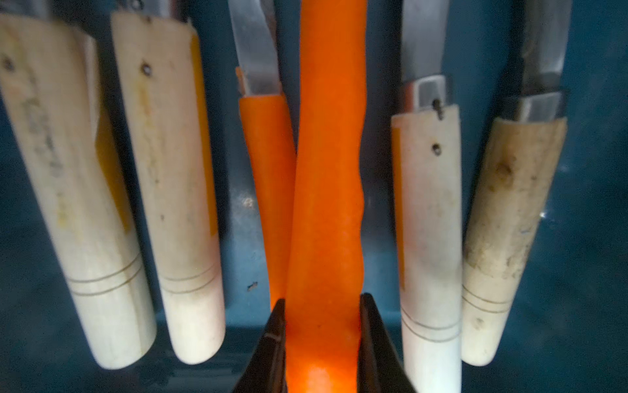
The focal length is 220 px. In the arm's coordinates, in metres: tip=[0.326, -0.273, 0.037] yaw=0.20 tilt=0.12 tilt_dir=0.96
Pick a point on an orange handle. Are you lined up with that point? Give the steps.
Orange handle: at (265, 113)
Spot straight below the gripper: (311, 316)
Gap right in the picture ≈ -0.015 m
Gap up in the picture ≈ 0.078 m
Picture right, in the arm's axes = (cos(yaw), sin(yaw)) = (cos(0.20), sin(0.20)) = (0.980, 0.199)
Picture up, in the arm's axes = (-sin(yaw), cos(yaw)) = (-0.199, 0.980)
Move = gap right · picture right + gap up · picture up = -0.015 · (0.980, 0.199) + 0.078 · (-0.199, 0.980) = (-0.030, 0.073) m
New position = tip + move = (0.326, -0.273) + (-0.030, 0.073) = (0.296, -0.200) m
Distance to move = √((-0.030)² + 0.073²) = 0.079 m
Lined up (within 0.02 m)? 0.079 ≥ 0.02, so no
